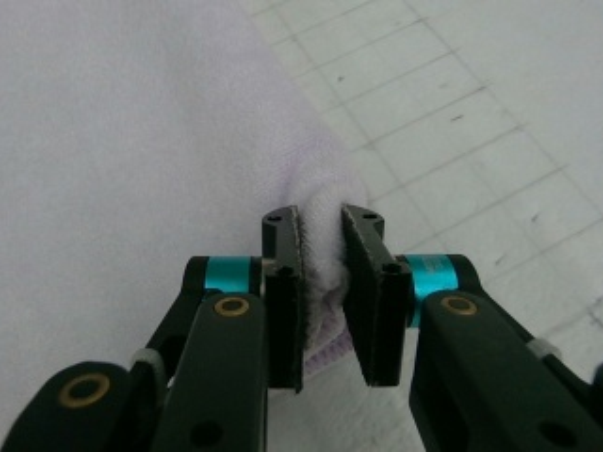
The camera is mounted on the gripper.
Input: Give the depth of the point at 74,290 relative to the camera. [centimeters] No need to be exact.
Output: 12
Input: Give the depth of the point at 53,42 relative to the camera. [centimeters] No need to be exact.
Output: 17
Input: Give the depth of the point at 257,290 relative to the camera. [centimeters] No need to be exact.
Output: 8
